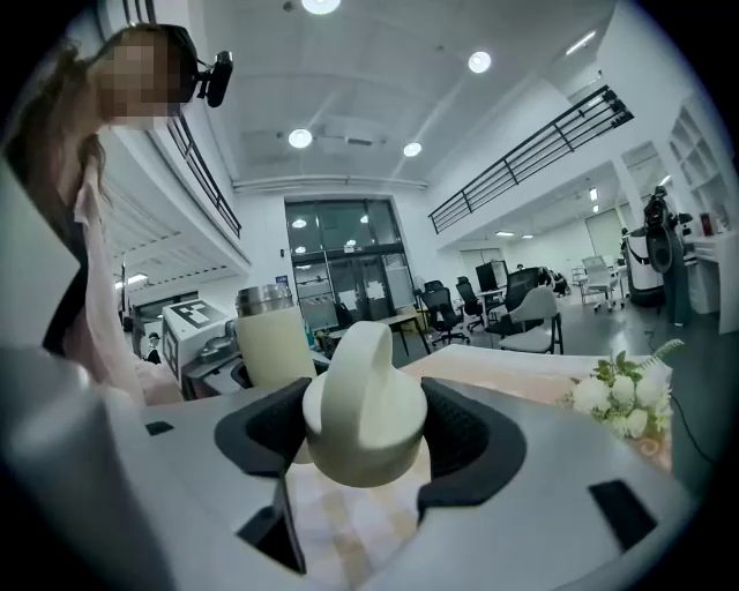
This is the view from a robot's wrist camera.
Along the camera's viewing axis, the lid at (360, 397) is 0.077m out.
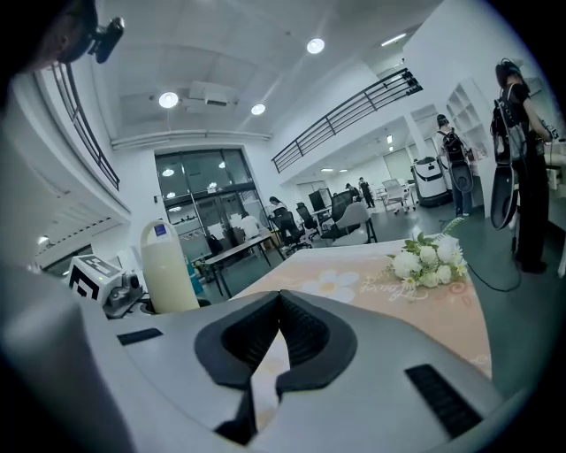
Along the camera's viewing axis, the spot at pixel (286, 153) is 5.462m out.
